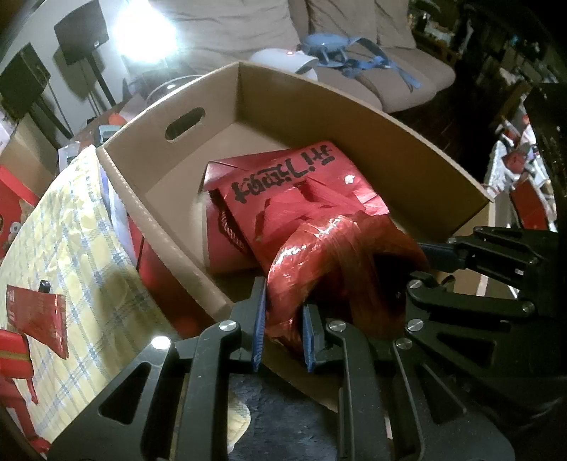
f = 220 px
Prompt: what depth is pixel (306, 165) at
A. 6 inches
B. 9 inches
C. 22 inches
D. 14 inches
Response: B

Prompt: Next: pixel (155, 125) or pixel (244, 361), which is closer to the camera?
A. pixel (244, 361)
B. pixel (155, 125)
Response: A

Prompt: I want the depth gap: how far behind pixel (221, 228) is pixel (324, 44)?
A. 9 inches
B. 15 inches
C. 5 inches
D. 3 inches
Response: B

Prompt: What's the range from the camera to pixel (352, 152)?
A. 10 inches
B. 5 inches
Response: A

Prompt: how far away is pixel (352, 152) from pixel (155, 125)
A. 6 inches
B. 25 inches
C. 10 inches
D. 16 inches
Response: C

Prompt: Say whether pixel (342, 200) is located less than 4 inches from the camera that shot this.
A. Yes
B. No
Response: B

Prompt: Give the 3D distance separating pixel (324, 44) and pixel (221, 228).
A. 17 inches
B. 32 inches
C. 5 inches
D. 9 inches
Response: B

